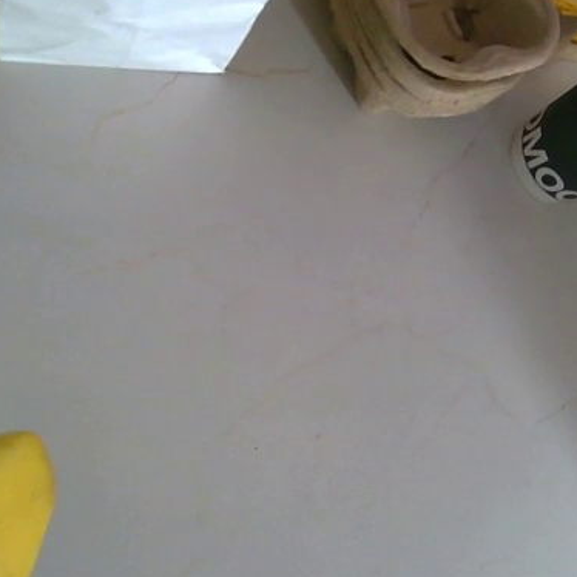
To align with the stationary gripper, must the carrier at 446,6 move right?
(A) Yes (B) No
B
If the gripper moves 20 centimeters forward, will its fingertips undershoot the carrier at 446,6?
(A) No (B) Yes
B
